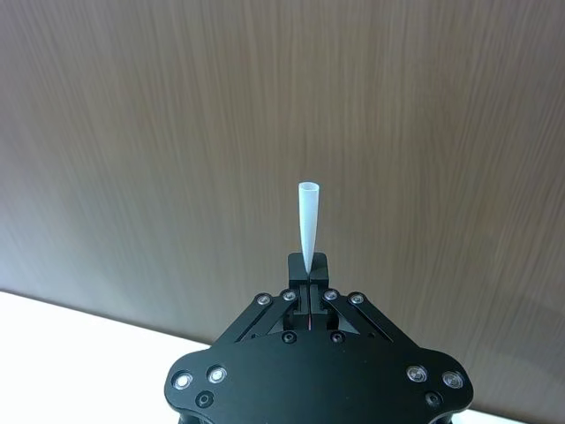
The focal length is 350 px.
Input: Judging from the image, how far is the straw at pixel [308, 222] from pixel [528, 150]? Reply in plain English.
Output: The straw at pixel [308, 222] and pixel [528, 150] sit about 159 mm from each other.
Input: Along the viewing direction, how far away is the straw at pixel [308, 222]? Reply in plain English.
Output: The straw at pixel [308, 222] has a depth from the camera of 160 mm.
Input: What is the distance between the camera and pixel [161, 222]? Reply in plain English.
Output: From where the picture was taken, pixel [161, 222] is about 350 mm away.
